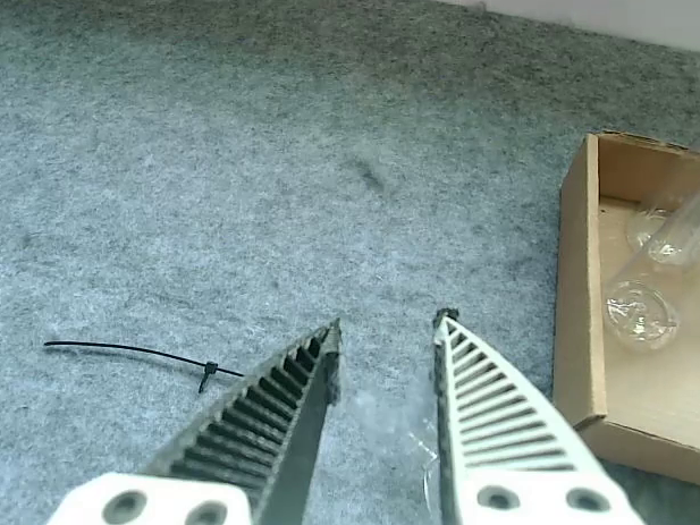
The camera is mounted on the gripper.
Operator: Would you say the surface at 664,87 is behind the surface at 195,247, depth-wise, from the camera's view? Reply YES or NO.
Robot: YES
Operator: Would you say the surface at 506,263 is behind the surface at 304,41, depth-wise, from the camera's view? Reply YES or NO.
Robot: NO
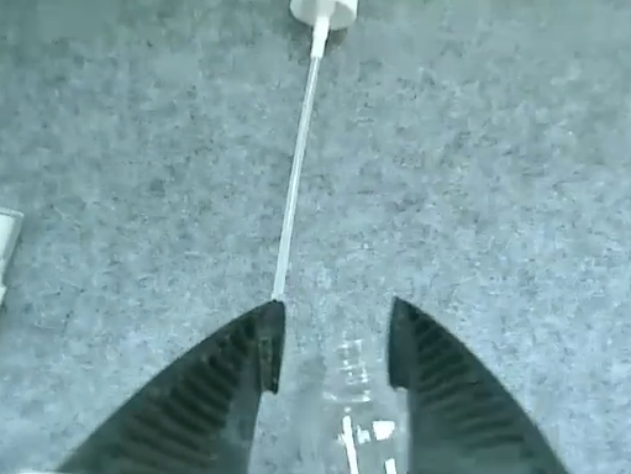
Operator: Would you say the surface at 226,410 is behind the surface at 450,189, depth-wise, from the camera's view? Reply YES or NO.
Robot: NO
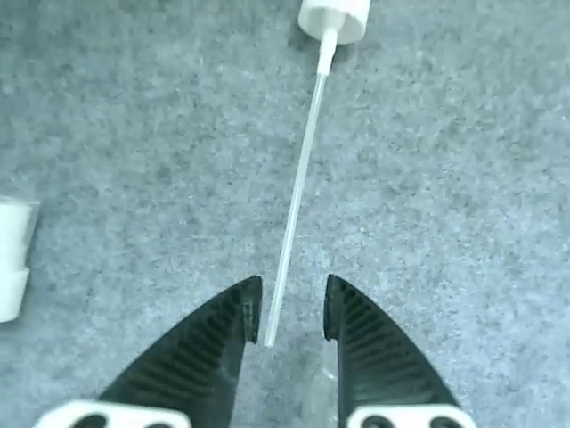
Operator: Would you say the surface at 175,377 is behind the surface at 444,341, depth-wise, from the camera's view? Reply YES or NO.
Robot: NO
